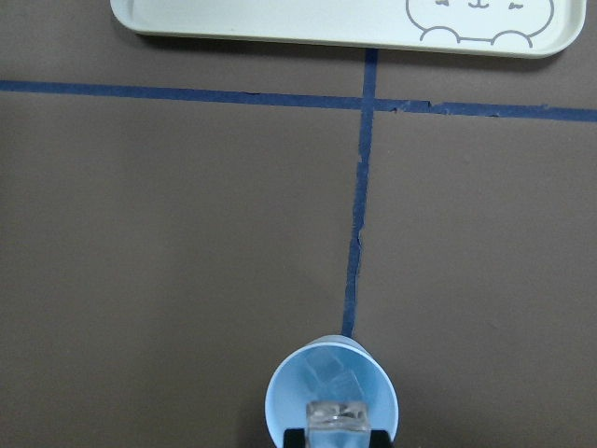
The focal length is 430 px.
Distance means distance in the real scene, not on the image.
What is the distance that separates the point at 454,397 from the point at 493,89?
23.7 cm

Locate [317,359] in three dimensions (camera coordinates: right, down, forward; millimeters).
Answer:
(13, 101, 319)

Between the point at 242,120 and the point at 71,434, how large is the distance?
293 mm

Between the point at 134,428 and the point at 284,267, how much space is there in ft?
0.583

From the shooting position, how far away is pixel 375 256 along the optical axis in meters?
0.336

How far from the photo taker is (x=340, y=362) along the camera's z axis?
31.9 cm

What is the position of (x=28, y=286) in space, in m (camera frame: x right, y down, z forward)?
(-0.231, 0.054, 0.366)

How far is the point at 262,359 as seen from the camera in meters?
0.339

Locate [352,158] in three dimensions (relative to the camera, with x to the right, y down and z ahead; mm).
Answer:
(42, -51, 344)

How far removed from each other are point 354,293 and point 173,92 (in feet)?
0.736

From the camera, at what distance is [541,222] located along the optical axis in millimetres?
324

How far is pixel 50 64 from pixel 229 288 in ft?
0.835

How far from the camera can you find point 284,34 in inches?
13.90

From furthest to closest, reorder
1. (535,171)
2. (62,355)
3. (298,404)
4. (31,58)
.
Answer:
(31,58)
(62,355)
(535,171)
(298,404)

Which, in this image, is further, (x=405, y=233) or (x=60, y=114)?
(x=60, y=114)

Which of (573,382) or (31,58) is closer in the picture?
(573,382)

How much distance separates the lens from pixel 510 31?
0.335 meters

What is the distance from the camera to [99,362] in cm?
35.4

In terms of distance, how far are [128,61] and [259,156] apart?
14.5 cm

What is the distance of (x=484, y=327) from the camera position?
32.3 cm

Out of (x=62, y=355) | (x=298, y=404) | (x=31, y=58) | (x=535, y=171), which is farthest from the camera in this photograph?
(x=31, y=58)

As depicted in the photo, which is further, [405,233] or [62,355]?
[62,355]

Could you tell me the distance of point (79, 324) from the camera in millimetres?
358
